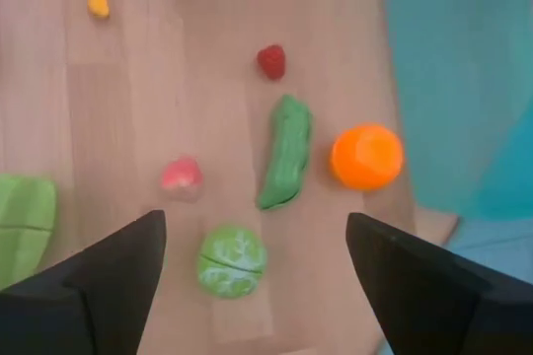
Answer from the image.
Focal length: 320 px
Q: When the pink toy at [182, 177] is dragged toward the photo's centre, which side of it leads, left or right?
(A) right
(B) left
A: A
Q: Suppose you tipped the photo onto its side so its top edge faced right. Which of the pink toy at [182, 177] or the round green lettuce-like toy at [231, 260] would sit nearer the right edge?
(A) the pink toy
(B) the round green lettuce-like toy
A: A
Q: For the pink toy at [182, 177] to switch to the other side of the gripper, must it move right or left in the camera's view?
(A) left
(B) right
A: B
